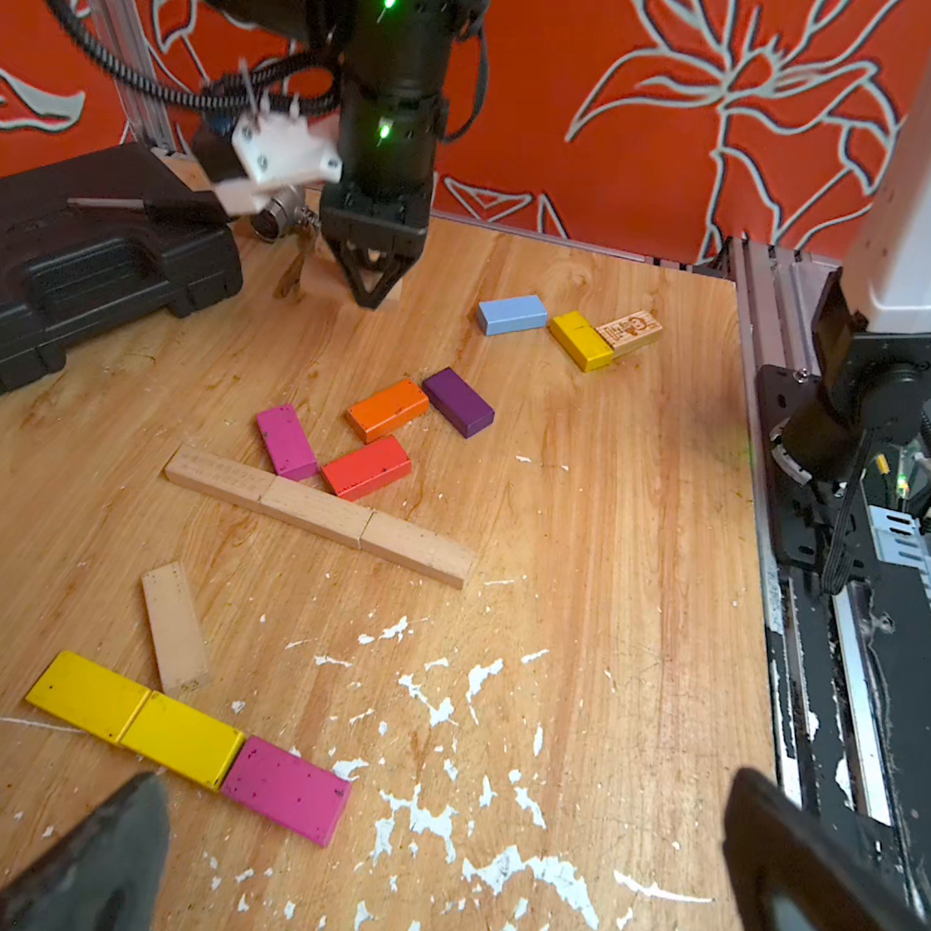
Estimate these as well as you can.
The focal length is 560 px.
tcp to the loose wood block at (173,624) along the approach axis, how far About 19.8 centimeters along the axis.
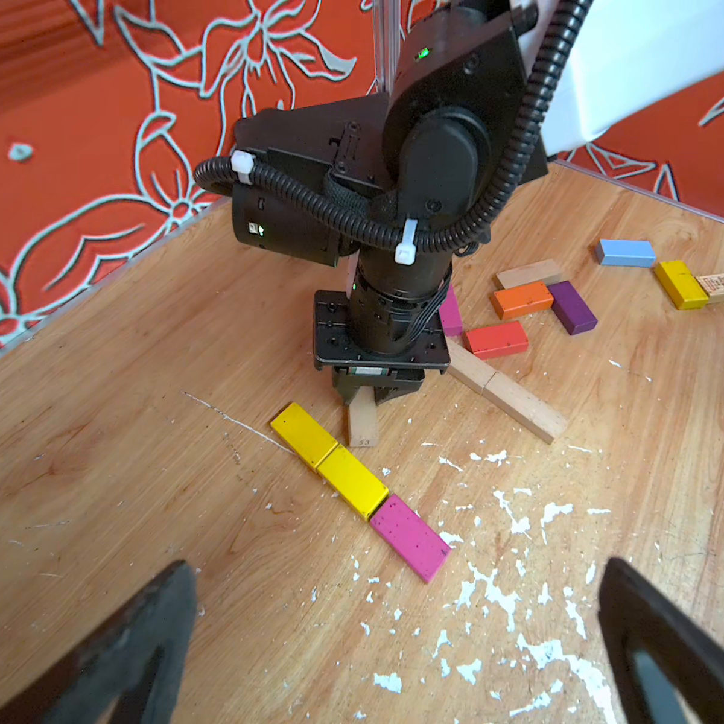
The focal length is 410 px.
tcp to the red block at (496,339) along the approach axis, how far About 31.5 centimeters along the axis.
